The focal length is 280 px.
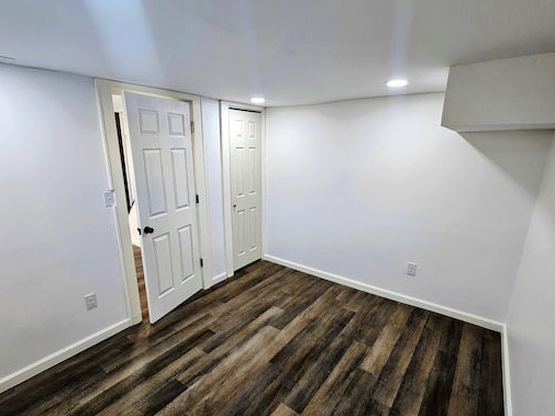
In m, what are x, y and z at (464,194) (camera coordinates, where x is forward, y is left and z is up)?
(2.49, -1.64, 0.11)

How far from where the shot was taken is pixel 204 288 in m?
3.18

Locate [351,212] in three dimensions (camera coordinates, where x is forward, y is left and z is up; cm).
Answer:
(316, -83, -6)

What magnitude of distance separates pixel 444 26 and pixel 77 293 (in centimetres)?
277

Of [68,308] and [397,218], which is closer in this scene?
[68,308]

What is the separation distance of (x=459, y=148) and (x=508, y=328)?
5.13ft

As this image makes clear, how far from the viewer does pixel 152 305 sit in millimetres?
2517

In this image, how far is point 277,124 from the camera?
11.6ft

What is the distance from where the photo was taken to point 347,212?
3182 mm

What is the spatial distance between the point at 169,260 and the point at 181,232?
0.30 m

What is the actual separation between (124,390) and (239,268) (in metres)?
1.97

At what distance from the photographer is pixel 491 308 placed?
252cm

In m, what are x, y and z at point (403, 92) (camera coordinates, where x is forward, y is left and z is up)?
(2.53, -1.12, 1.02)

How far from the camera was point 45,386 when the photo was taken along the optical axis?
6.10 ft

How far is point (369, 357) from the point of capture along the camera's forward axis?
219 centimetres

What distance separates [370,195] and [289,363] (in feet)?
5.99

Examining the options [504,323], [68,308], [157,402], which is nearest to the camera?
[157,402]

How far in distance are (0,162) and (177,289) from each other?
5.56 feet

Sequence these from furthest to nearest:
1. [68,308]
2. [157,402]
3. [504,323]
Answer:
[504,323] > [68,308] > [157,402]

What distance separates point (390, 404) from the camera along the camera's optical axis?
1.79 metres

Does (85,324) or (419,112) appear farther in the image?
(419,112)

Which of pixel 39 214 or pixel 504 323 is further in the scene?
pixel 504 323

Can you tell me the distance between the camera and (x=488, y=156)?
2330 mm
